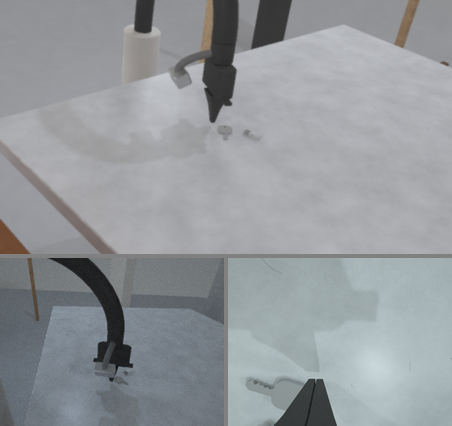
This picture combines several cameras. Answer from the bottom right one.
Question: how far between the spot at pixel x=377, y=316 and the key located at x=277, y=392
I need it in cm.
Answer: Looks like 8 cm.

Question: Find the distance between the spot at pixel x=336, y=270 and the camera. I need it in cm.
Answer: Roughly 8 cm from the viewpoint.

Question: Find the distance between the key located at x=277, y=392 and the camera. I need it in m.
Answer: The camera is 0.11 m from the key located at x=277, y=392.

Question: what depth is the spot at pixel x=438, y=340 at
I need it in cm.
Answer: It's roughly 10 cm from the lens.

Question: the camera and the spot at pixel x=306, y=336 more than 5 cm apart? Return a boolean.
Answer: True

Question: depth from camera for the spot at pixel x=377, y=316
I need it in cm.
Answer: It's about 9 cm away.

